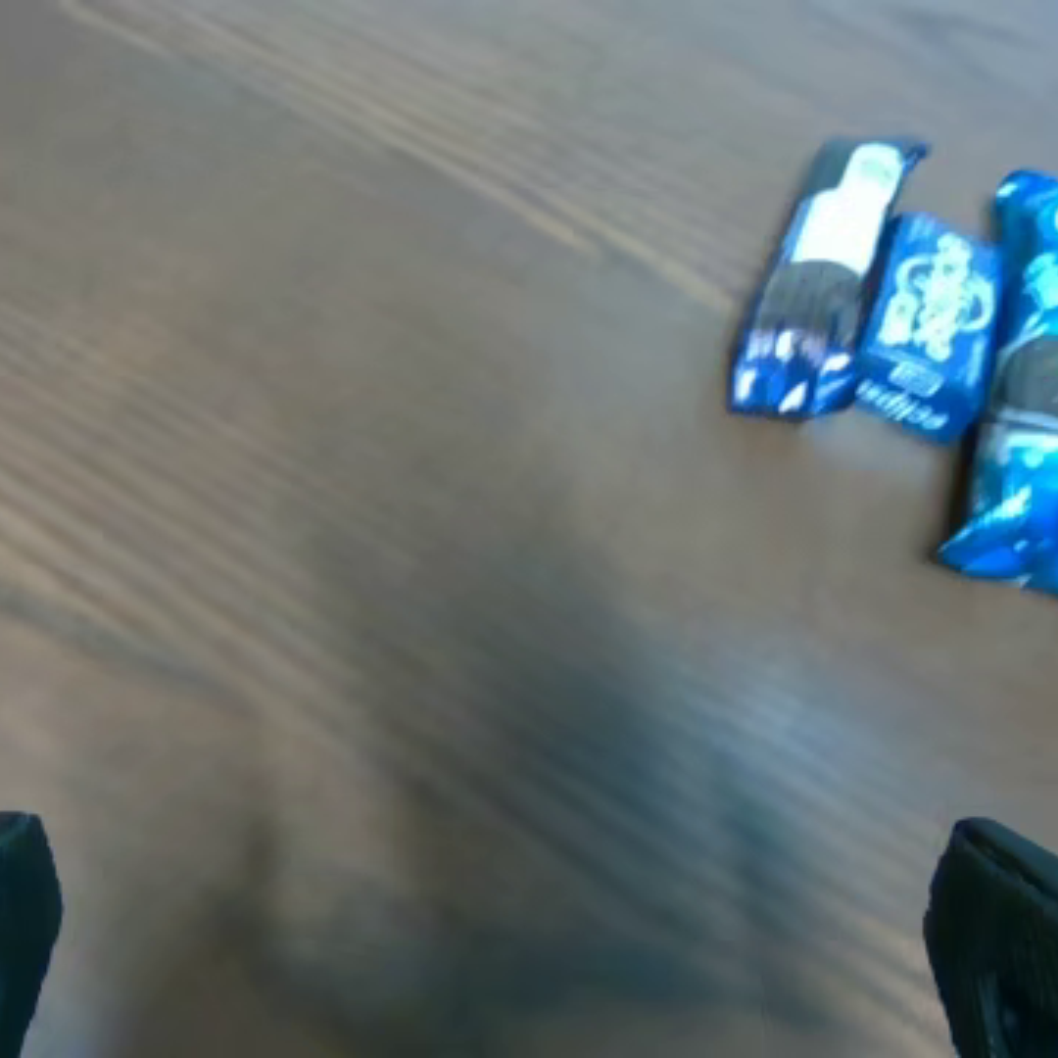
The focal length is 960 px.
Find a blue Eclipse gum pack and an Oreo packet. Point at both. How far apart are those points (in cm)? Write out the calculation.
Blue Eclipse gum pack: pixel (927, 348), depth ≈ 27.2 cm
Oreo packet: pixel (1056, 533), depth ≈ 23.3 cm
Offset across the image ≈ 5.5 cm
Depth offset = 27.2 − 23.3 = 3.9 cm
Total distance = √(offset across the image² + depth offset²) = √(5.5² + 3.9²) = 6.7 cm
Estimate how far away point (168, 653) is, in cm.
20.4
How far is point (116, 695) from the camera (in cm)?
19.8
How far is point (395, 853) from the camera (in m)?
0.191
